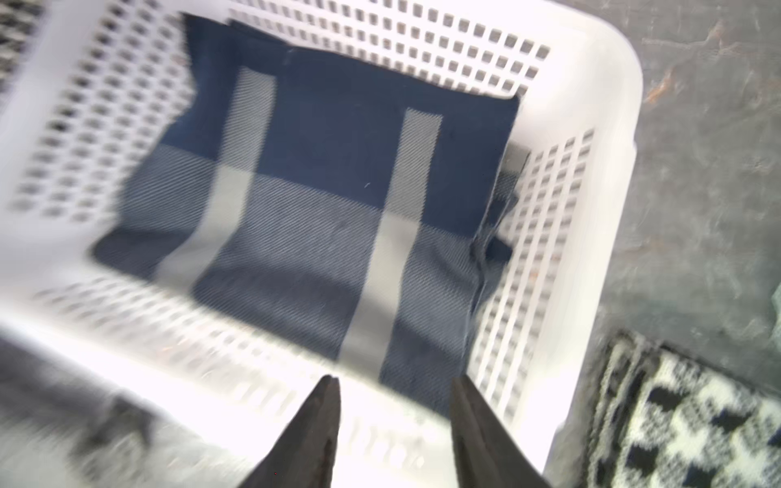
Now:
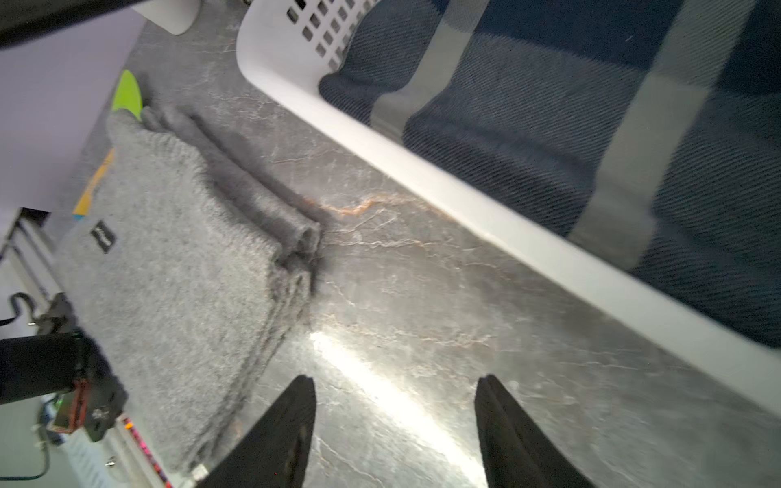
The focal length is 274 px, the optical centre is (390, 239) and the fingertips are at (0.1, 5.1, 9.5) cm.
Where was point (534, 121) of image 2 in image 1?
[314, 254]
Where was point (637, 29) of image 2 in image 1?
[372, 177]
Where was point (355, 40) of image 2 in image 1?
[132, 189]
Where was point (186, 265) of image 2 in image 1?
out of view
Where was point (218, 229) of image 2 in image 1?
out of view
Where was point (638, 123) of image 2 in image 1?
[383, 250]
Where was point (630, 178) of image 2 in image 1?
[384, 293]
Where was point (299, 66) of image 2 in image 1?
[53, 244]
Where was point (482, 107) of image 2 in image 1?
[270, 245]
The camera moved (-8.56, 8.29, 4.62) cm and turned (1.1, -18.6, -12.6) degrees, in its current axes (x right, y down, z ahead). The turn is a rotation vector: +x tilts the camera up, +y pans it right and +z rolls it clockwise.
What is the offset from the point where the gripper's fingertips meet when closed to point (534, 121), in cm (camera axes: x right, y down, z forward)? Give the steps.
In image 1: (314, 254)
Lens distortion: small
Corrected for the turn = (314, 254) rotated by (-1.1, 18.6, 12.6) degrees = (402, 252)
Shift in x = 402 − 534 = -132 px
Pixels from centre = 402 − 390 = 12 px
Depth = (focal length × move right − pixels from centre × move ahead) ÷ shift = (274 × (-8.56) − 12 × 4.62) ÷ (-132) = (-2345.44 − 55.44) ÷ (-132) = -2400.88 ÷ (-132) = 18.2 cm
Right of the camera ≈ 9.5 cm
Down from the camera ≈ -7.4 cm
From the fingertips = (right, down, depth) − fingertips = (9.5, -7.4, 18.2) − (0.1, 5.1, 9.5) = (9.4, -12.5, 8.7) cm
Would closing now pinch that exact spot? no
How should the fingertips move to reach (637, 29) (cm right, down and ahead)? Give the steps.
In image 1: (372, 177)
Lens distortion: small
Corrected for the turn = (372, 177) rotated by (-1.1, 18.6, 12.6) degrees = (476, 188)
Shift in x = 476 − 637 = -161 px
Pixels from centre = 476 − 390 = 86 px
Depth = (focal length × move right − pixels from centre × move ahead) ÷ shift = (274 × (-8.56) − 86 × 4.62) ÷ (-161) = (-2345.44 − 397.32) ÷ (-161) = -2742.76 ÷ (-161) = 17.0 cm
Right of the camera ≈ 15.4 cm
Down from the camera ≈ -12.2 cm
From the fingertips = (right, down, depth) − fingertips = (15.4, -12.2, 17.0) − (0.1, 5.1, 9.5) = (15.3, -17.3, 7.5) cm
Would closing now pinch that exact spot? no
